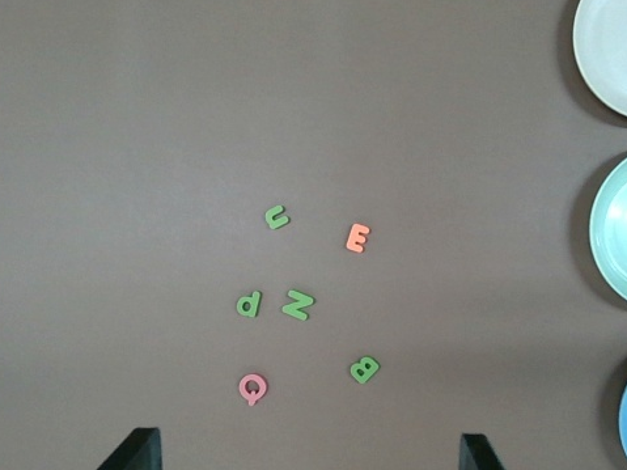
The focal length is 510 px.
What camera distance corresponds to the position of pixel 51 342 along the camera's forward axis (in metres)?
0.641

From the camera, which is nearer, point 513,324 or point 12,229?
point 513,324

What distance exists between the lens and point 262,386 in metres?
0.611

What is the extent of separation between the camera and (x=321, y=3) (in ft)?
2.032

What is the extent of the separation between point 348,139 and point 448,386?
32.1 cm

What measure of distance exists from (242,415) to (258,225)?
23.4cm

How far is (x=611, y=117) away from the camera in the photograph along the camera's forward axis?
58.6cm

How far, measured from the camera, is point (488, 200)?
597 millimetres

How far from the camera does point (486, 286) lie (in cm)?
59.5

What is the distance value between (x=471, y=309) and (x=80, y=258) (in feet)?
1.583

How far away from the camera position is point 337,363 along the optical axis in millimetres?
609

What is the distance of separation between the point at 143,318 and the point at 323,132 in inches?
12.46

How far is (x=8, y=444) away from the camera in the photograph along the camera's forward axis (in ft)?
2.110

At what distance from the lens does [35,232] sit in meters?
0.645

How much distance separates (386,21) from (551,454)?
55.8 cm

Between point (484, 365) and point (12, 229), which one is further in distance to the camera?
point (12, 229)

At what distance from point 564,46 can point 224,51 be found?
404 millimetres

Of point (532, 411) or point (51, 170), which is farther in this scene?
point (51, 170)

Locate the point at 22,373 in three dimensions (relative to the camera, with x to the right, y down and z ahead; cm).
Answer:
(-36.3, 17.4, 64.3)

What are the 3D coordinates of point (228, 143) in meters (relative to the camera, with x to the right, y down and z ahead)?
(-0.102, -0.110, 0.626)

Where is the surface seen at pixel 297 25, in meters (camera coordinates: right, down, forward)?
(-0.018, -0.249, 0.621)
